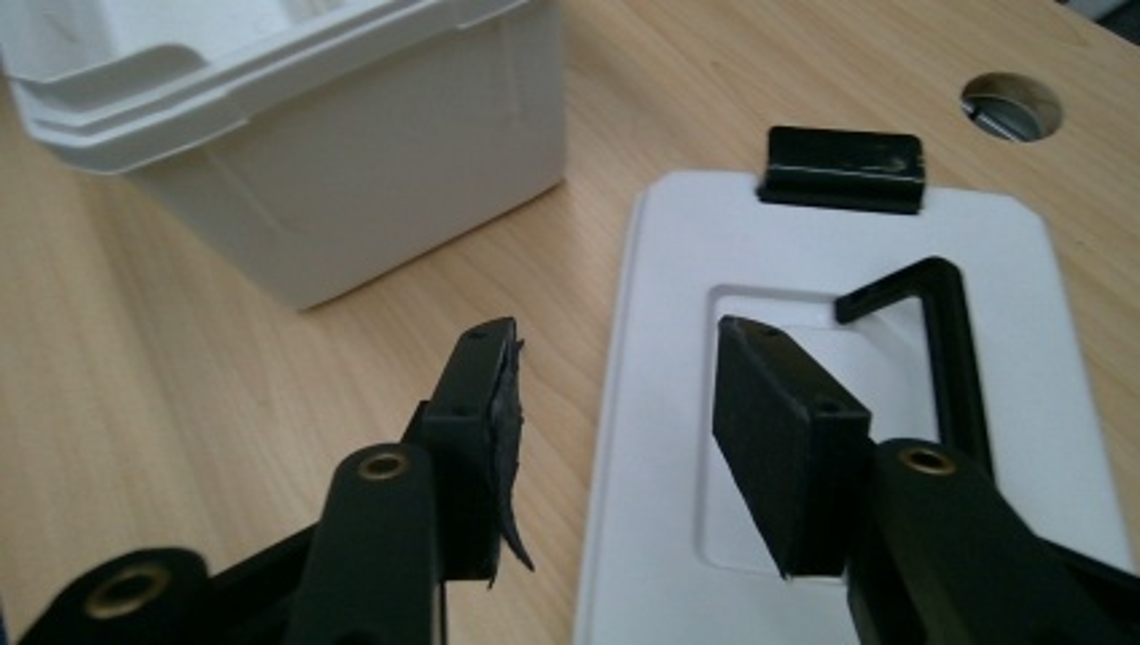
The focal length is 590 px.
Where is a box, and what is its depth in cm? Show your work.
Pixel: (334, 127)
Endpoints: (57, 154), (563, 154)
Span in pixels = 563 - 57 = 506 px
Actual span ≈ 18.2 cm
Depth = focal length · actual span / span in pixels = 590 · 18.2 / 506 = 21.2 cm
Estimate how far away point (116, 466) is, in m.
0.252
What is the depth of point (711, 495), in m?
0.224
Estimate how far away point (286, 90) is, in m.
0.172
